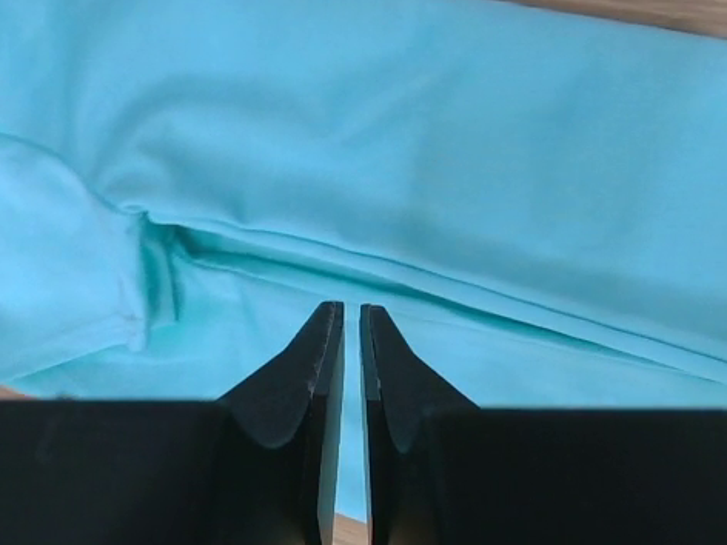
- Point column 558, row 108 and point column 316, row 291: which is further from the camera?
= point column 316, row 291
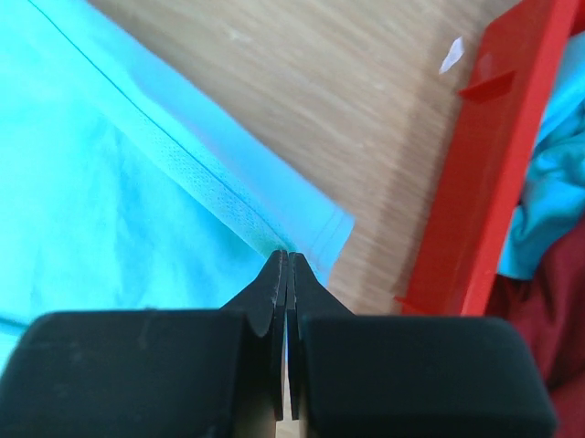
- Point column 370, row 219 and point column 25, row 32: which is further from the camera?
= point column 370, row 219
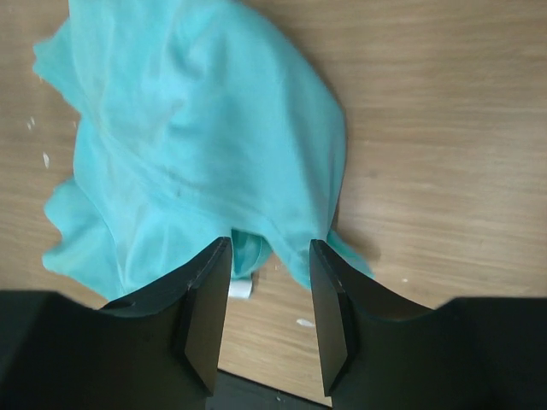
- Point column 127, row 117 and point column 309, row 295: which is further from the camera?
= point column 309, row 295
